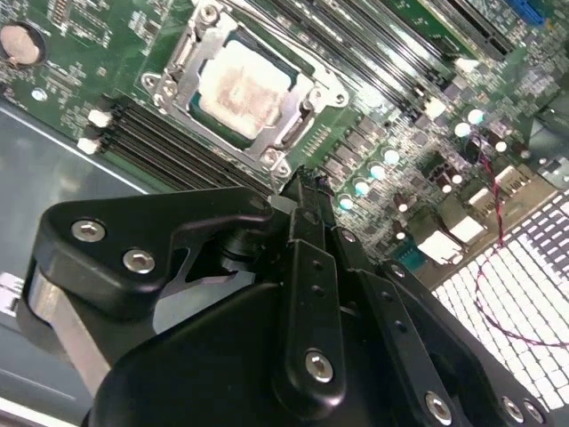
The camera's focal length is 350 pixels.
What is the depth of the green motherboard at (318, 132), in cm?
21.2
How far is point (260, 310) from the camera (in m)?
0.078
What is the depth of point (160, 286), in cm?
6.9
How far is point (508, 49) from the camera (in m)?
0.172
